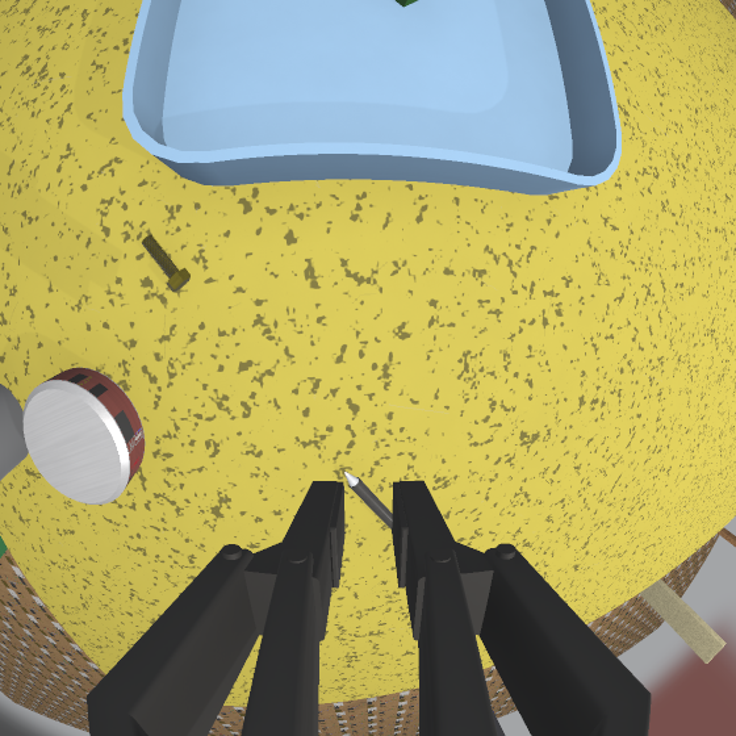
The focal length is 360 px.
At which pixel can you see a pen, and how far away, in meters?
(369, 498), 0.231 meters

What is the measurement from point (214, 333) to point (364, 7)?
0.760 feet

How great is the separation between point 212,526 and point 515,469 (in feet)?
0.776

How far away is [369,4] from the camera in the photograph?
145 mm

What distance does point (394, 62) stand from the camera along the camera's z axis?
0.529 ft

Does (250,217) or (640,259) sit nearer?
(250,217)

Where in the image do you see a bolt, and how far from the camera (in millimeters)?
(166,264), 167 millimeters

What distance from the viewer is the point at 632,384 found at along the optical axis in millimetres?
268

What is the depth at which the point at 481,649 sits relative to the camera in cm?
35.1

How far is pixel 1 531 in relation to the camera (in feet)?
0.619

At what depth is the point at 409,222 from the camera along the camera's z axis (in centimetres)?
19.5

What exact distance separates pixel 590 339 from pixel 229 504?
0.296 m

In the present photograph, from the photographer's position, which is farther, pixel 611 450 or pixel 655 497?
pixel 655 497

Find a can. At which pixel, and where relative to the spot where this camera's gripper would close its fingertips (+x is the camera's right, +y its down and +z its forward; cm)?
(83, 435), offset (-16.2, -1.1, 3.6)

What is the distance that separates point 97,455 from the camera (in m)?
0.161

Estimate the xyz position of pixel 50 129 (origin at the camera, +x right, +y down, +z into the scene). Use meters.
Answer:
(-0.207, -0.156, 0.128)

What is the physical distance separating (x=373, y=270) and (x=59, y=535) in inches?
13.23

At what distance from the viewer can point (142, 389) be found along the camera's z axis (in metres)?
0.191

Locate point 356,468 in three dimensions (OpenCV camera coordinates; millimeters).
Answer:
(-7, 67, 232)

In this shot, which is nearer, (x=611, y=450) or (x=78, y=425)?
(x=78, y=425)
